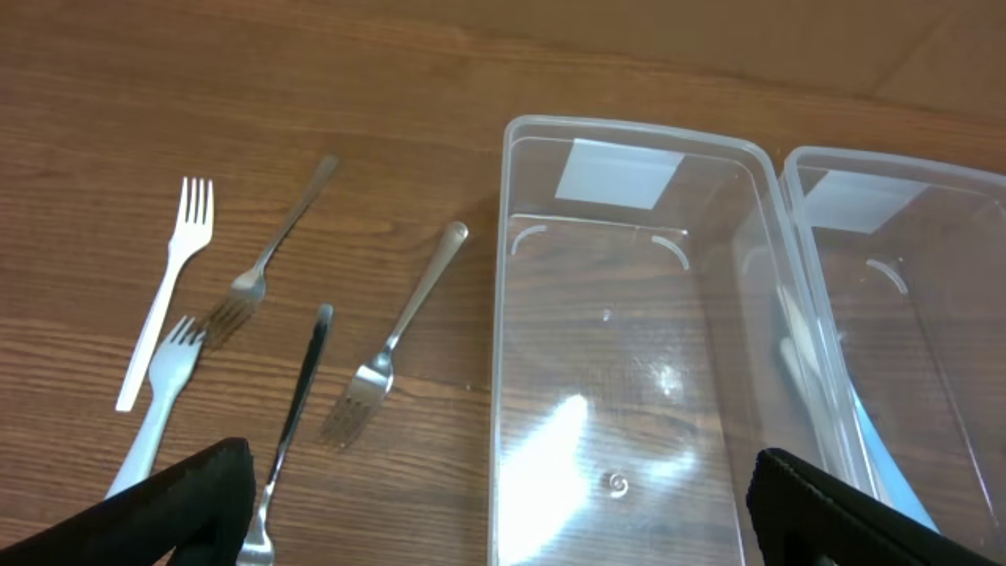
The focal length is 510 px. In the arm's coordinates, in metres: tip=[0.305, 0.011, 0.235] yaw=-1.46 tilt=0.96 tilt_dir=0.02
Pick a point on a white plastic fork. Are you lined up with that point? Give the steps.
White plastic fork: at (194, 225)
Going straight down, the gripper lands at: (448, 529)
Offset right in the image ~ -0.202 m
Offset up in the image ~ 0.202 m
Image right, in the arm's axes = (cos(yaw), sin(yaw)) = (cos(-1.46), sin(-1.46)) = (0.111, -0.994)
Image up, in the arm's axes = (-sin(yaw), cos(yaw)) = (0.994, 0.111)
Move = offset right * image right + offset up * image up = -0.202 * (0.111, -0.994) + 0.202 * (0.994, 0.111) = (0.178, 0.223) m
New position = tip + move = (0.305, 0.011) + (0.178, 0.223) = (0.483, 0.234) m
Distance to move = sqrt(0.178**2 + 0.223**2) = 0.285 m
Lined up (within 0.02 m)? 0.285 >= 0.02, so no
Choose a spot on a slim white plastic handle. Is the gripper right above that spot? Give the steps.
Slim white plastic handle: at (159, 308)
Going straight down, the gripper lands at: (448, 529)
Offset right in the image ~ -0.206 m
Offset up in the image ~ 0.133 m
Image right, in the arm's axes = (cos(yaw), sin(yaw)) = (cos(-1.46), sin(-1.46)) = (0.111, -0.994)
Image up, in the arm's axes = (-sin(yaw), cos(yaw)) = (0.994, 0.111)
Move = offset right * image right + offset up * image up = -0.206 * (0.111, -0.994) + 0.133 * (0.994, 0.111) = (0.109, 0.220) m
New position = tip + move = (0.305, 0.011) + (0.109, 0.220) = (0.414, 0.231) m
Distance to move = sqrt(0.109**2 + 0.220**2) = 0.246 m
Lined up (within 0.02 m)? 0.246 >= 0.02, so no
